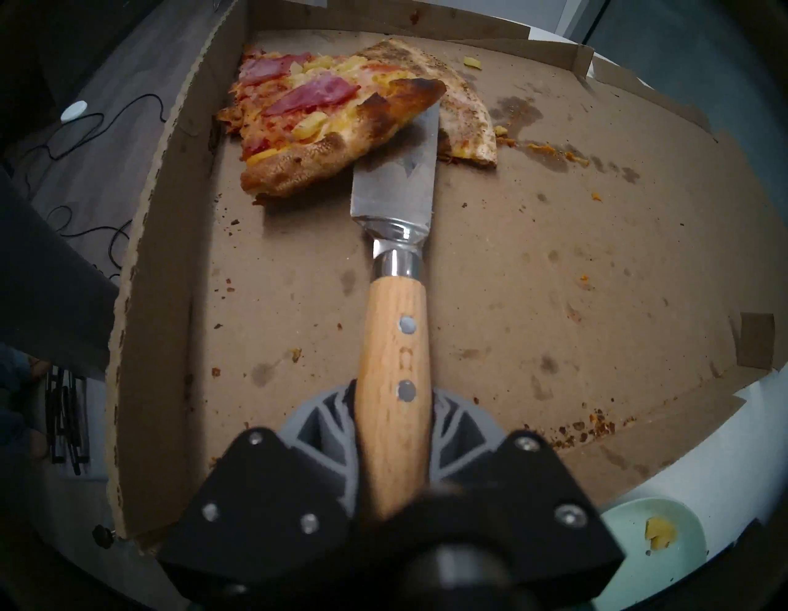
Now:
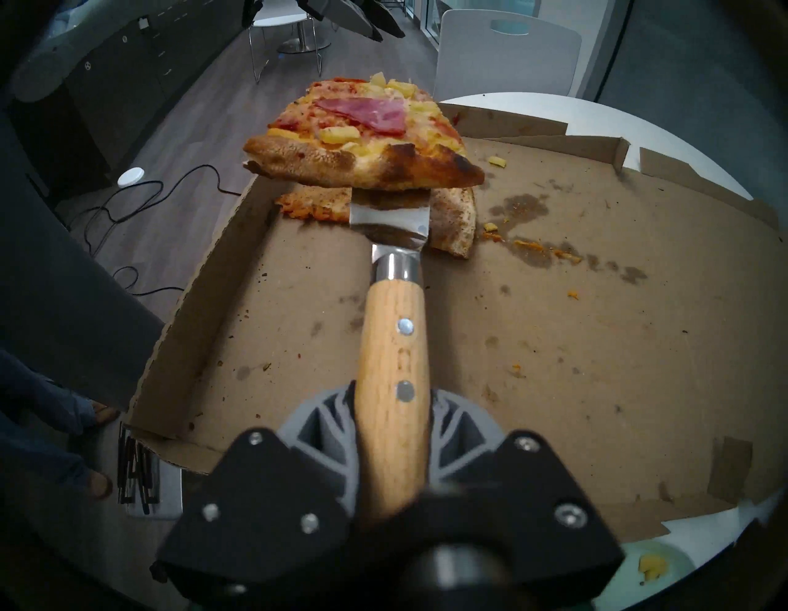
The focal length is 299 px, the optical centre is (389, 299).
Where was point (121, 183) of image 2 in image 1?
[64, 118]
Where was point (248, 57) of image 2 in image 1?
out of view
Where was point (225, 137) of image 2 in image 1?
[174, 65]
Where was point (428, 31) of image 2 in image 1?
out of view
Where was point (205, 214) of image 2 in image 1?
[144, 146]
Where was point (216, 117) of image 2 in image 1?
[167, 45]
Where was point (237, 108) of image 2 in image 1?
[190, 36]
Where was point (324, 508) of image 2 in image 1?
on the gripper
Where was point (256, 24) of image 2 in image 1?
out of view
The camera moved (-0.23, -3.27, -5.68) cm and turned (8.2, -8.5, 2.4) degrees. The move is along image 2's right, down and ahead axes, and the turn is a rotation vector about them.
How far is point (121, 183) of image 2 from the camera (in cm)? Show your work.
Match in image 1: (64, 118)
Lens distortion: too large to triangulate
Depth by eye ≈ 150.4 cm
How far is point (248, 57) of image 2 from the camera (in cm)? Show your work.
Match in image 1: out of view, so can't triangulate
Depth by eye ≈ 258.2 cm
